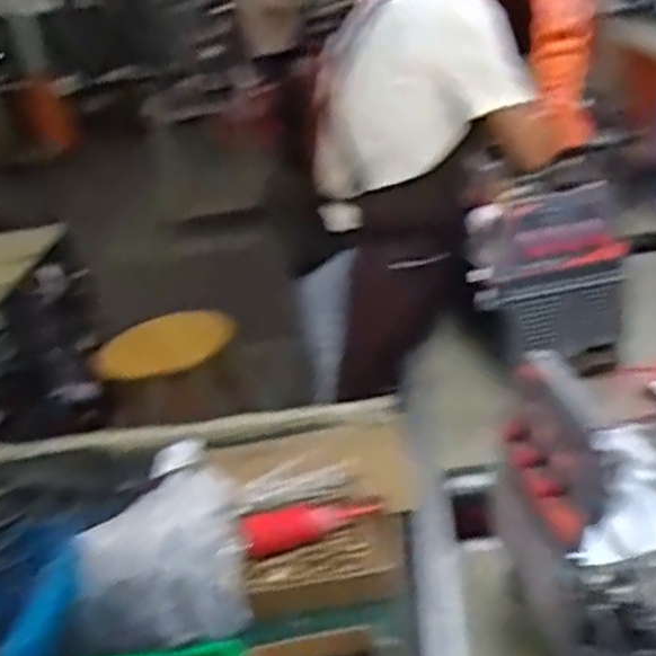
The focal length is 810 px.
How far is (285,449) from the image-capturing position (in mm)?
1221

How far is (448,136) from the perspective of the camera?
57.44 inches

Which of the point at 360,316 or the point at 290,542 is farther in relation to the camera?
the point at 360,316

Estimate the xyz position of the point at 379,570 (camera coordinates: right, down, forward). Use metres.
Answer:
(0.060, 0.285, 0.933)

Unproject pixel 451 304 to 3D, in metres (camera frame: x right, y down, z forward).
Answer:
(0.224, -0.042, 1.466)

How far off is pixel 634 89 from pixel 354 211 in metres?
1.078

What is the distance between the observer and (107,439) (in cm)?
137.8

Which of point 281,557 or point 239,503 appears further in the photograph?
point 239,503

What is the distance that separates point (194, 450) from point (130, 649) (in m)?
0.505

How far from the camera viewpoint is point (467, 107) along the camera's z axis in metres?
1.435

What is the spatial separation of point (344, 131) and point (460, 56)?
0.237 metres

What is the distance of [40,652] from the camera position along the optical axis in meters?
0.890

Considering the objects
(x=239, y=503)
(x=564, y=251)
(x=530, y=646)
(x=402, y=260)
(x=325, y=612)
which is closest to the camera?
(x=530, y=646)

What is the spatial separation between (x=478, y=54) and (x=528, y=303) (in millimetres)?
424

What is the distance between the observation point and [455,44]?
1.337 metres

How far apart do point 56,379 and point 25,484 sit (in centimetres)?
158.7

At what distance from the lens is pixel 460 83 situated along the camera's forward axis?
1.396m

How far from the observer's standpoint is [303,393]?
62.78 inches

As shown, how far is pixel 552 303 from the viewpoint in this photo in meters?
1.306

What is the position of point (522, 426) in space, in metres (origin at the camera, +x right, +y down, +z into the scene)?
(0.190, 0.096, 0.777)

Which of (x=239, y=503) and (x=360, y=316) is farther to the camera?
(x=360, y=316)

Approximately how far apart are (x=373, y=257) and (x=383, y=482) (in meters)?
0.441

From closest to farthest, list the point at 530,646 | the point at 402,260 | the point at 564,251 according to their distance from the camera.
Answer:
the point at 530,646
the point at 564,251
the point at 402,260
